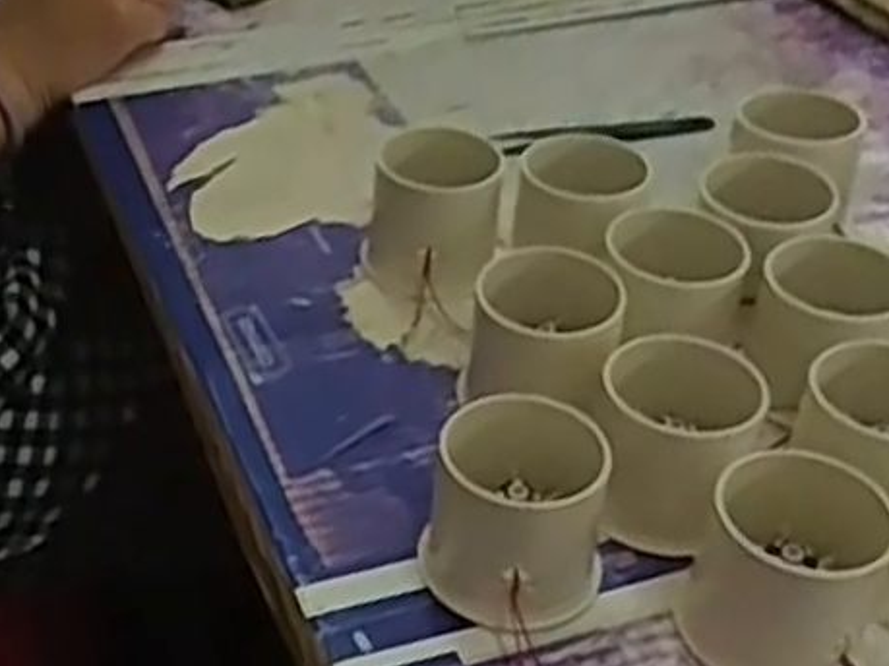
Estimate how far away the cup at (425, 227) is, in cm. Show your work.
Endpoints: (437, 126), (411, 329)
Real span ≈ 8.2 cm
Apparent span = √((437 − 411)² + (329 − 126)²) = 205 px
Focal length ≈ 1400 px
Depth = focal length × real span ÷ apparent span = 1400 × 8.2 ÷ 205 = 56.0 cm
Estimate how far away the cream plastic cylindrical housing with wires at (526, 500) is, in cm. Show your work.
Endpoints: (511, 394), (511, 632)
Real span ≈ 7.3 cm
Apparent span = 632 − 394 = 238 px
Depth = focal length × real span ÷ apparent span = 1400 × 7.3 ÷ 238 = 42.9 cm
